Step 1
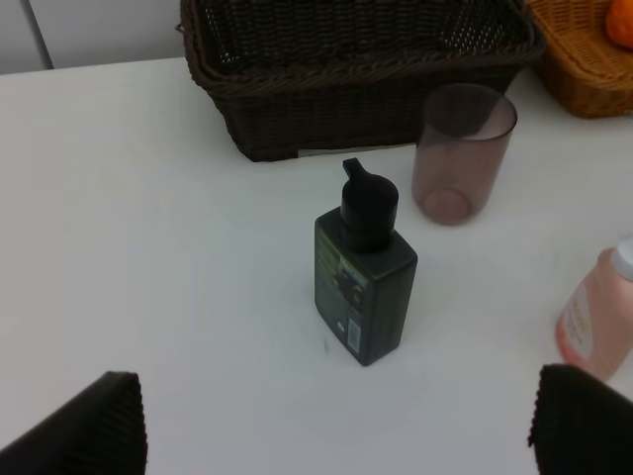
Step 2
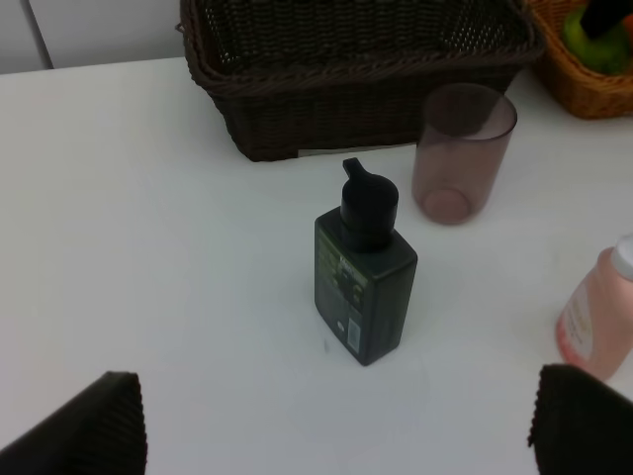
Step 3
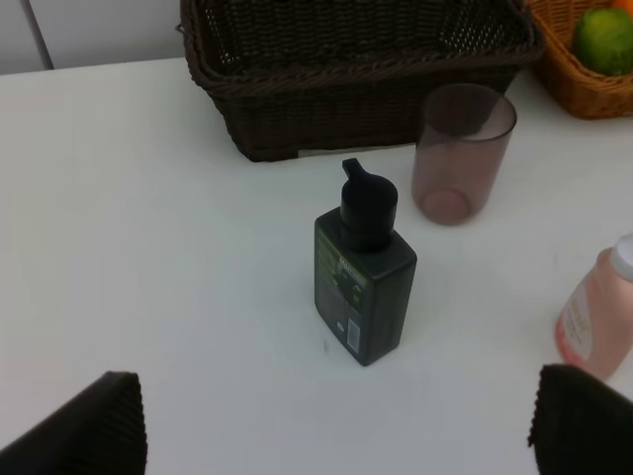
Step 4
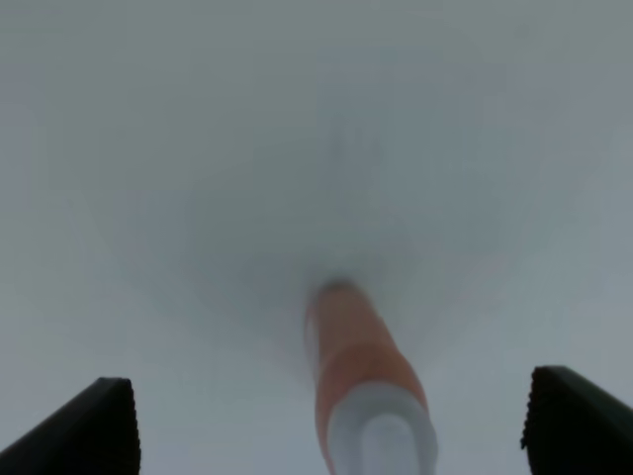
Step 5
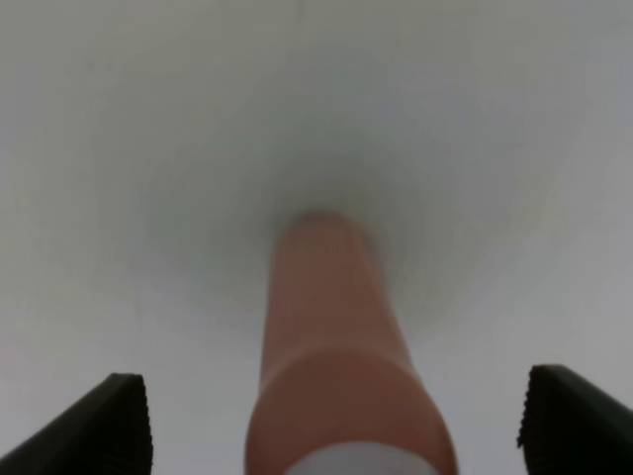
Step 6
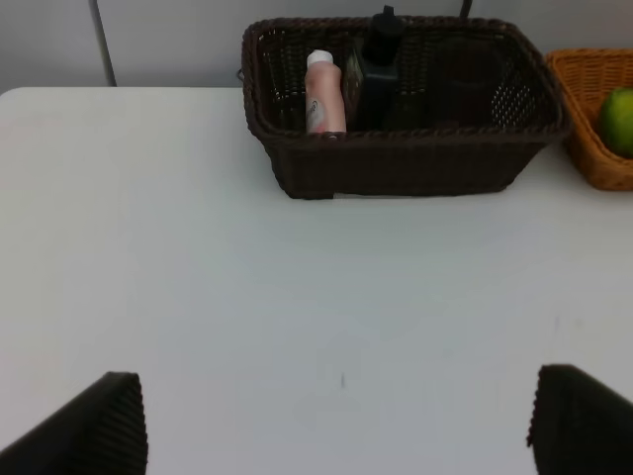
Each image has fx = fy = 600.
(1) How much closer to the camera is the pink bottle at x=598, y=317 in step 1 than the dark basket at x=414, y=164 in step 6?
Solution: 7.2 inches
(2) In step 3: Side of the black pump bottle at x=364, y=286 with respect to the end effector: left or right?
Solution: right
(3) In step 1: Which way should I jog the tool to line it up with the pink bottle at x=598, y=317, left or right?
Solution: right
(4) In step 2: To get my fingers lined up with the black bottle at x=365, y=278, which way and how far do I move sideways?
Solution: right: 0.9 inches
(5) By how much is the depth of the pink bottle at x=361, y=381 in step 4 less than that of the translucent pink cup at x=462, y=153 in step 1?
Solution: 10.8 inches
